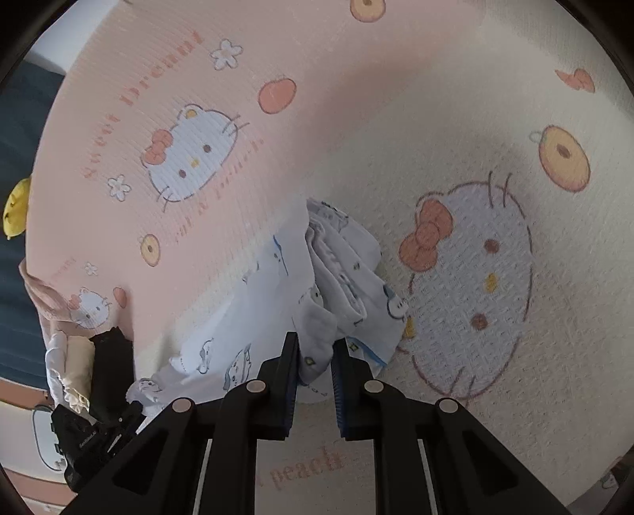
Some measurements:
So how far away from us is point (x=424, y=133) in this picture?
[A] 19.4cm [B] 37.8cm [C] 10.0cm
[A]
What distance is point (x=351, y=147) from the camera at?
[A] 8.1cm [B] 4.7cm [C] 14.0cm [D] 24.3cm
[D]
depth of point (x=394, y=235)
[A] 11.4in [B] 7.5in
[B]
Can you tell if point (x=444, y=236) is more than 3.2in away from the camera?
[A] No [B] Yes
[B]
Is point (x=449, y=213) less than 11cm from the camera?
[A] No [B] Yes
[A]
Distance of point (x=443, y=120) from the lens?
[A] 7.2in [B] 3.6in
[A]
